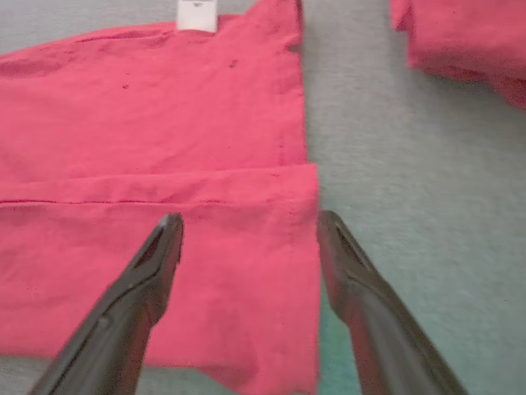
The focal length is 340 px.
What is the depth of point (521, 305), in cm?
12.8
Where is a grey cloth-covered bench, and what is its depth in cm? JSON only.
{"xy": [488, 193], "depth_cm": 14.9}
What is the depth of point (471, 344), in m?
0.126
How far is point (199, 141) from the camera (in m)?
0.184
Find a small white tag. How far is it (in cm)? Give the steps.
Pixel: (196, 6)
Opposite edges: (177, 7), (217, 7)
Apparent span = 217 - 177 = 40 px
Physical span ≈ 2.8 cm
Distance from the camera = focal length × physical span / apparent span = 340 × 2.8 / 40 = 23.8 cm
